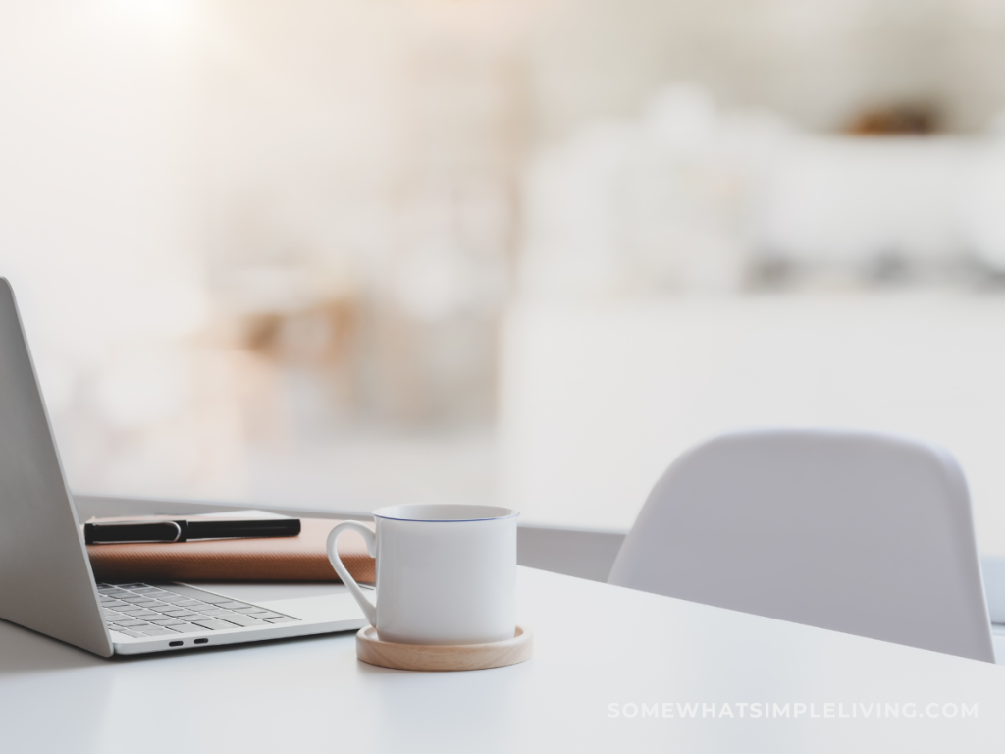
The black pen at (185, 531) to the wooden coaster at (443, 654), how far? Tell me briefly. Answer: roughly 31.0cm
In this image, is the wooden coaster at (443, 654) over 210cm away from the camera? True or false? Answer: False.
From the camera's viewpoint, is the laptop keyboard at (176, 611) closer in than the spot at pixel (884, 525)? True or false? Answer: True.
